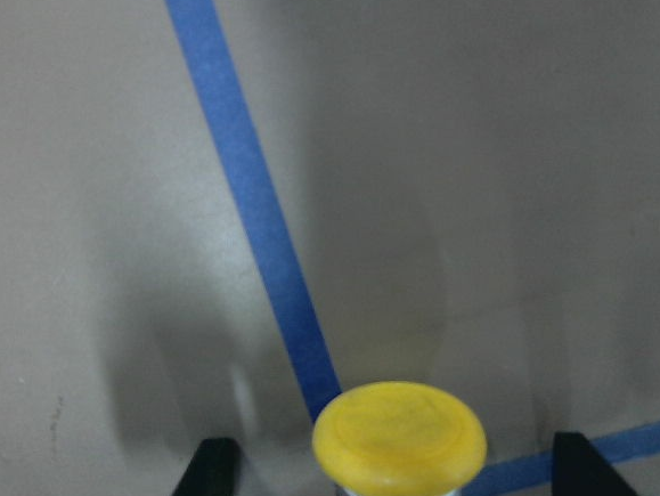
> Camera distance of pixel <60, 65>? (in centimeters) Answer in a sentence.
Pixel <60, 65> is at a depth of 12.2 centimeters.
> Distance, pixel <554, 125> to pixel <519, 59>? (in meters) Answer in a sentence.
As the crow flies, pixel <554, 125> to pixel <519, 59> is 0.018 meters.
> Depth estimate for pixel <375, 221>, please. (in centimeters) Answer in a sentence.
The distance from the camera to pixel <375, 221> is 12.9 centimeters.
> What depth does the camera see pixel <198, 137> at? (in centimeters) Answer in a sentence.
The estimated depth of pixel <198, 137> from the camera is 12.5 centimeters.
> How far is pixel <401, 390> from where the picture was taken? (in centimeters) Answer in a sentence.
Looking through the camera, pixel <401, 390> is about 12.9 centimeters away.
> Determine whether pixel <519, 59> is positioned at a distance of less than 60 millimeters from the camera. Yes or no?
No
